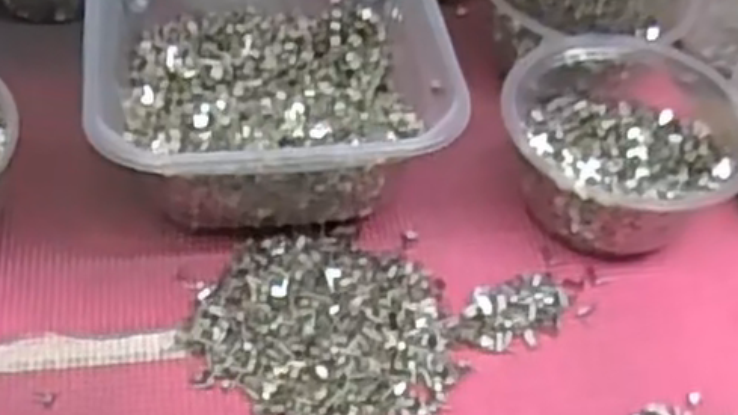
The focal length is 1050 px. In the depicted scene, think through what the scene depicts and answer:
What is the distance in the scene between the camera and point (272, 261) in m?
0.487

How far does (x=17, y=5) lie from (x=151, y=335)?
24.3cm

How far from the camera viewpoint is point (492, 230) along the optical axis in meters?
0.533

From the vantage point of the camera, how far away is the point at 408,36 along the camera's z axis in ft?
1.745

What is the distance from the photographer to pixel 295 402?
444 millimetres

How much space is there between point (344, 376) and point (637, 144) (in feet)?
0.652

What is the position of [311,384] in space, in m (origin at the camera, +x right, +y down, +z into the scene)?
(-0.025, 0.075, 0.450)

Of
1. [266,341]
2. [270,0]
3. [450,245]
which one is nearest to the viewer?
[266,341]

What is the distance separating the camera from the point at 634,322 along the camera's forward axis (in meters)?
0.495

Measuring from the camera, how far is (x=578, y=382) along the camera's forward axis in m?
0.471

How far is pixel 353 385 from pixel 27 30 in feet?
1.022

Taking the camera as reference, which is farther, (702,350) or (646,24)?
(646,24)

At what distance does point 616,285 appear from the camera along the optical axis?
1.667ft

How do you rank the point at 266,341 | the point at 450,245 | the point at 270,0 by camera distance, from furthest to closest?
the point at 270,0, the point at 450,245, the point at 266,341

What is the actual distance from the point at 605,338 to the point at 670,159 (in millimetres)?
100

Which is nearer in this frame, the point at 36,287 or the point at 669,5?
the point at 36,287

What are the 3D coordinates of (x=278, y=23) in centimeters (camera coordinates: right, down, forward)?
(-5.0, -10.1, 57.2)

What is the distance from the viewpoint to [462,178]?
0.557m

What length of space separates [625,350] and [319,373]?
0.140 meters

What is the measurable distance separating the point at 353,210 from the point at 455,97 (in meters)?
0.074

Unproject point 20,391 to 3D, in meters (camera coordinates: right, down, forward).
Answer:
(-0.148, 0.079, 0.438)

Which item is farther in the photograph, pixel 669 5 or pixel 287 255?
pixel 669 5

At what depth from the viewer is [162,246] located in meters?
0.497
